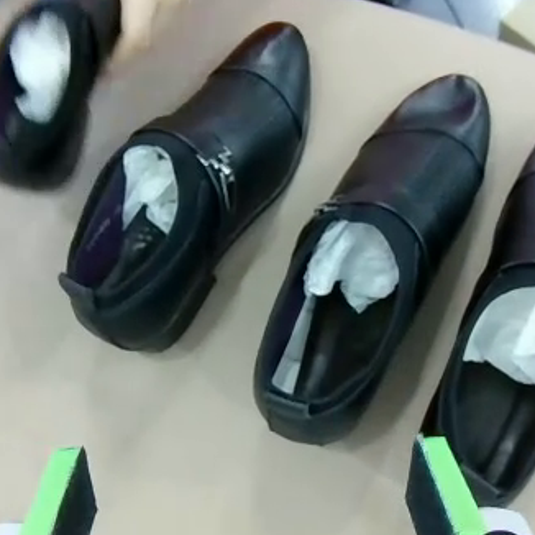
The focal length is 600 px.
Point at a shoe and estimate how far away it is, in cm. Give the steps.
Position in the image: (370, 250)
Opposite edges: (309, 221), (428, 283)
Apparent size = sqrt((428 - 309)**2 + (283 - 221)**2) = 134 px
Actual size ~ 7.4 cm
Distance = focal length * actual size / apparent size = 600 * 7.4 / 134 = 33.1 cm
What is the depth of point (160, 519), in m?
0.38
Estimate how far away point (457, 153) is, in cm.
35.2
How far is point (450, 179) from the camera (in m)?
0.34
